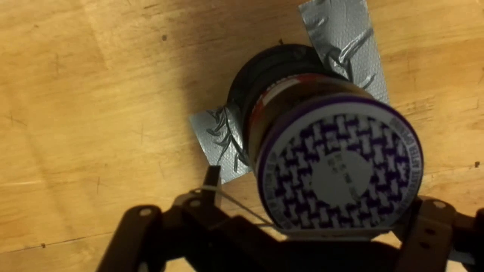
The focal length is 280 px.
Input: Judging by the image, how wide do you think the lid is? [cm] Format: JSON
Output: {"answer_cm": 6.2}
